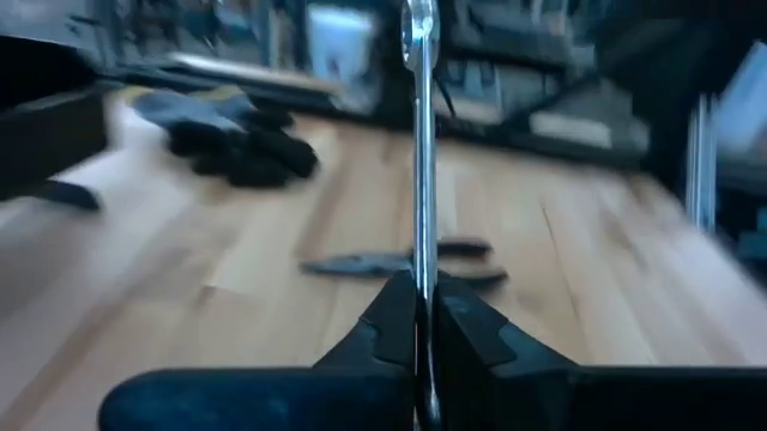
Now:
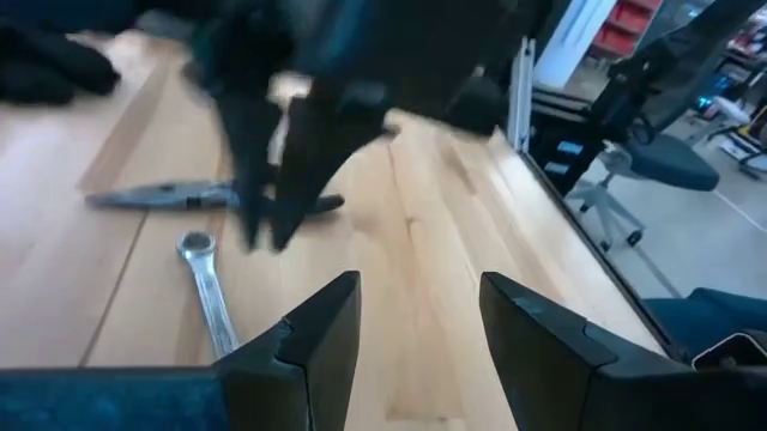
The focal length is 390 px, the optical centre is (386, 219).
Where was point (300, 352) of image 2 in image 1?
on the gripper
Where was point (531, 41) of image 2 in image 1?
[712, 100]
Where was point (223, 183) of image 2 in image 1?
[401, 254]
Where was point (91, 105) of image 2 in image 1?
[299, 187]
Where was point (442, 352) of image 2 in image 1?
out of view
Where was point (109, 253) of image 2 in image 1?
[316, 313]
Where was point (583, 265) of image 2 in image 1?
out of view
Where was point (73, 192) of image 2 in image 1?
[290, 259]
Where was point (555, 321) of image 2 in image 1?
on the gripper
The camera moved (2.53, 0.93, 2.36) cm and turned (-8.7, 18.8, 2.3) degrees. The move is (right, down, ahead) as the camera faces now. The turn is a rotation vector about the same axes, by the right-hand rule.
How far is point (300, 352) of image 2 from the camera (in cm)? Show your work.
Same point in image 1: it moves with the camera, so can't triangulate
Depth ≈ 6.3 cm
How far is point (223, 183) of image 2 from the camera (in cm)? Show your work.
Same point in image 1: (401, 254)
Lens distortion: small
Without the rotation = (401, 254) rotated by (8.7, -18.8, -2.3) degrees = (270, 196)
Parallax in x = 270 - 223 = 47 px
Pixels from centre = 270 - 386 = -116 px
Depth = (focal length · move right - pixels from centre · move ahead) / parallax = (390 · 2.53 - (-116) · 2.36) / 47 = (986.7 - (-273.76)) / 47 = 1260.46 / 47 = 26.8 cm
